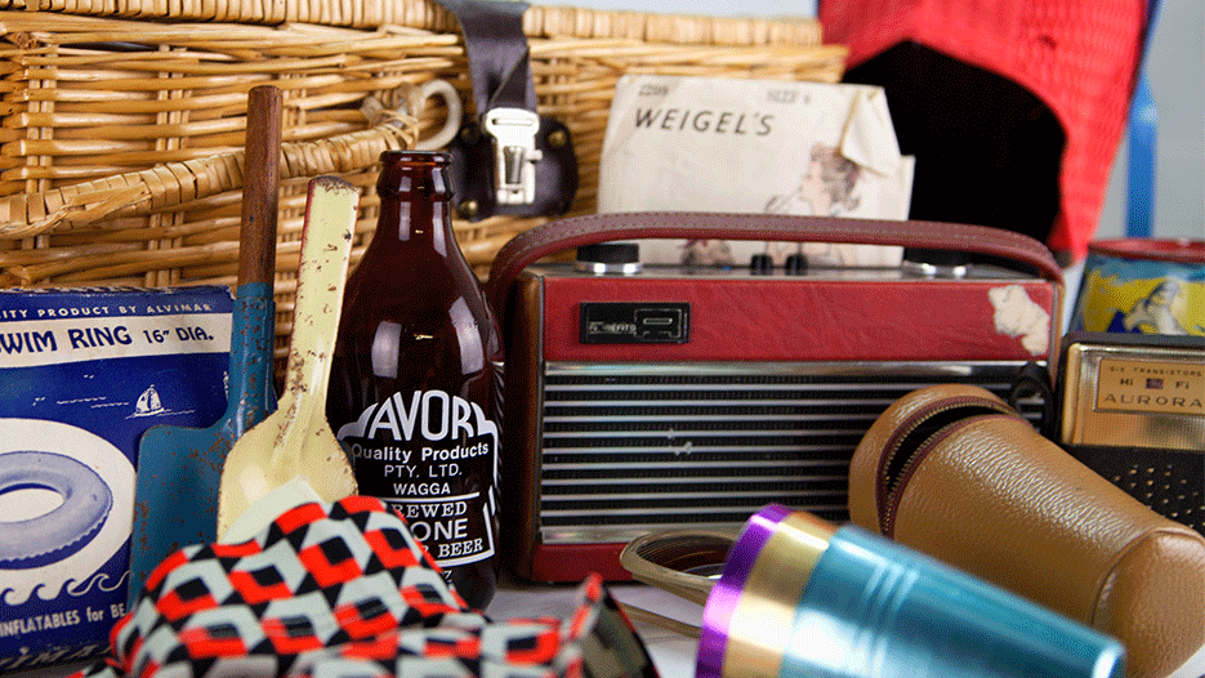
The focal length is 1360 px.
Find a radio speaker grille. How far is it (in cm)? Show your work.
Pixel: (713, 438)
Endpoints: (543, 468), (1040, 401)
Apparent size = √((1040 - 543)² + (468 - 401)²) = 501 px
Real size ≈ 25.1 cm
Depth = focal length × real size / apparent size = 1360 × 25.1 / 501 = 68.1 cm
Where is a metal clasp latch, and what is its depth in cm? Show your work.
Pixel: (513, 152)
Endpoints: (509, 107), (520, 204)
Apparent size = √((520 - 509)² + (204 - 107)²) = 98 px
Real size ≈ 5.5 cm
Depth = focal length × real size / apparent size = 1360 × 5.5 / 98 = 76.3 cm
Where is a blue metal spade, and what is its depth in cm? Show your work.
Pixel: (251, 375)
Endpoints: (137, 601), (277, 90)
Apparent size = √((277 - 137)² + (601 - 90)²) = 530 px
Real size ≈ 23.1 cm
Depth = focal length × real size / apparent size = 1360 × 23.1 / 530 = 59.3 cm
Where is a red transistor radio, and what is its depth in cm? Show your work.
Pixel: (731, 370)
Endpoints: (505, 435), (1058, 273)
Apparent size = √((1058 - 505)² + (435 - 273)²) = 576 px
Real size ≈ 28.7 cm
Depth = focal length × real size / apparent size = 1360 × 28.7 / 576 = 67.8 cm
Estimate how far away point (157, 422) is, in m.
0.590
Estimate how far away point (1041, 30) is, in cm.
88.1
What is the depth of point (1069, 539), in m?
0.544
